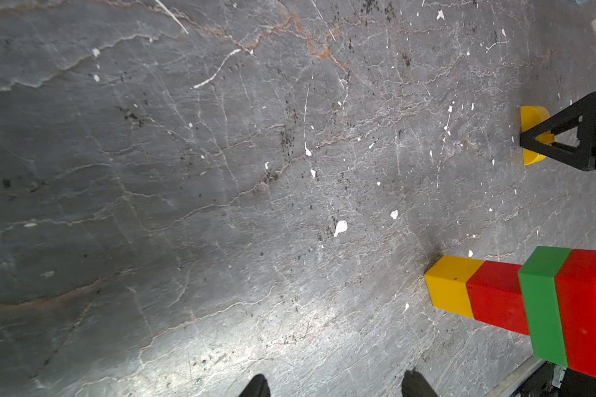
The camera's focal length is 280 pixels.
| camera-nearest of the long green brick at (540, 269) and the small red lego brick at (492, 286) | the long green brick |
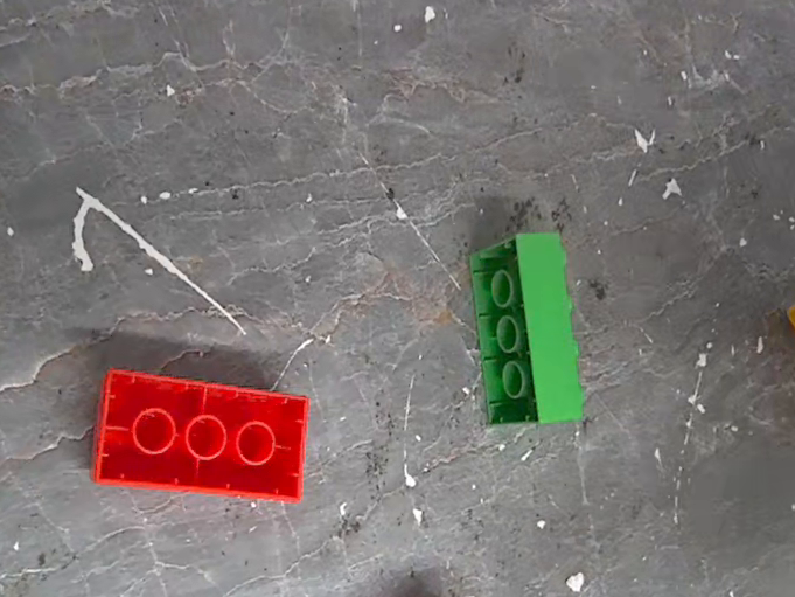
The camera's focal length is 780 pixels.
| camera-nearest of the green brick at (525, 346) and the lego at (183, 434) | the lego |
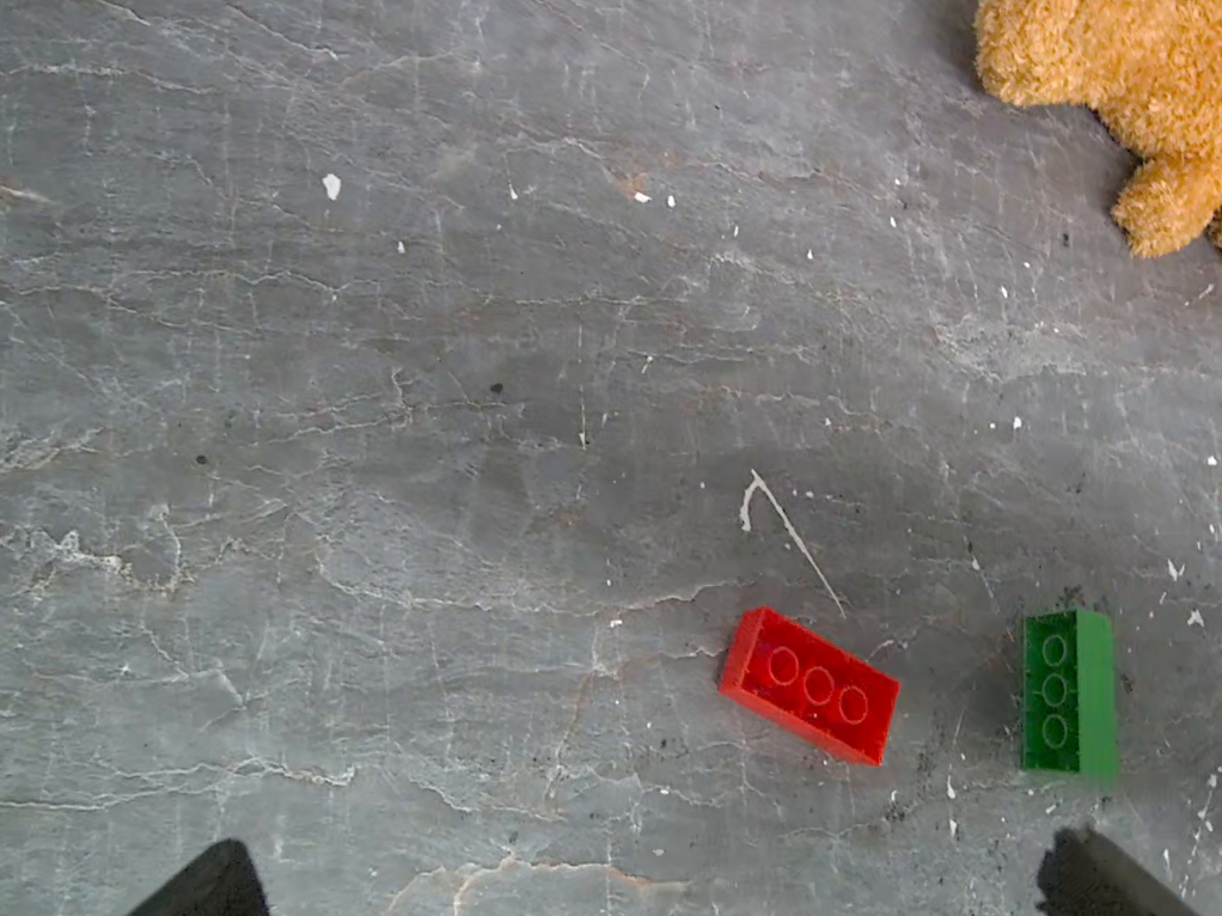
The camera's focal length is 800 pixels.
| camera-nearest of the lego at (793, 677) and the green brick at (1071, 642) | the lego |
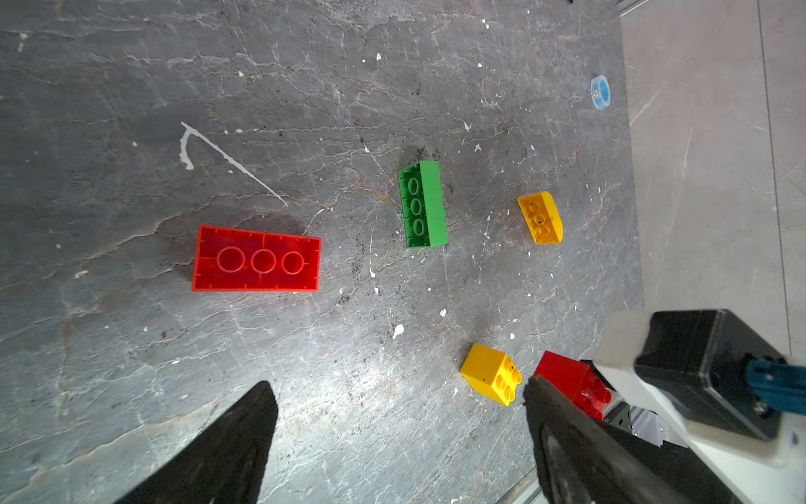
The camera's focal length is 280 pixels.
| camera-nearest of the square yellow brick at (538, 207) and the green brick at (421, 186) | the green brick |
